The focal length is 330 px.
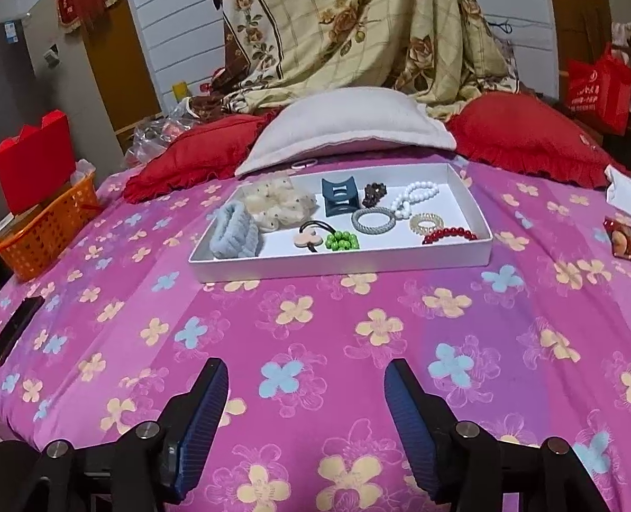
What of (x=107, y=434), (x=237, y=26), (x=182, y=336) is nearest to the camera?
(x=107, y=434)

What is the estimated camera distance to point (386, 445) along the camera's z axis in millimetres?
188

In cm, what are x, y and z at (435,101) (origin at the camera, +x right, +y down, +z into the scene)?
(41.7, -54.1, 99.0)

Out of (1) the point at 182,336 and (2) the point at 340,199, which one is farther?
(2) the point at 340,199

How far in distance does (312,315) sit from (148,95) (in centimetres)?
147.4

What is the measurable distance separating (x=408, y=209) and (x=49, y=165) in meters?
0.710

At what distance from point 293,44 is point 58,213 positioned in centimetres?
93.2

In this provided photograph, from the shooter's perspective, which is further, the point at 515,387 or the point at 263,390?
the point at 263,390

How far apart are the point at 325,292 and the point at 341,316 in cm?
3.8

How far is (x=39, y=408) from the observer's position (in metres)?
0.243

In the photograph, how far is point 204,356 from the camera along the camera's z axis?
0.923 feet

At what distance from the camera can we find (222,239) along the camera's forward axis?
35.2 centimetres

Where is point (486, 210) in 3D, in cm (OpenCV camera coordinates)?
(22.9, -6.5, 39.3)

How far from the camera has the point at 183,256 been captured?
43.6 cm

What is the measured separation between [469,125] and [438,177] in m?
0.207

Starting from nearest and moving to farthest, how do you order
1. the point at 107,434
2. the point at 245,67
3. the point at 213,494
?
the point at 213,494 < the point at 107,434 < the point at 245,67

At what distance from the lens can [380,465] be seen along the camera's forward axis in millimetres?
177

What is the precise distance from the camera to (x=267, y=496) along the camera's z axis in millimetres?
170

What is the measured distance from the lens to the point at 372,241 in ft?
1.238

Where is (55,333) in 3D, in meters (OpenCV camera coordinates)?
(-0.373, 0.103, 0.350)

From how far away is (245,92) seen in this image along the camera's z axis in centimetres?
102.8

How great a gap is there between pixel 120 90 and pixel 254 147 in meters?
1.172

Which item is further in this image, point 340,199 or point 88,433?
point 340,199
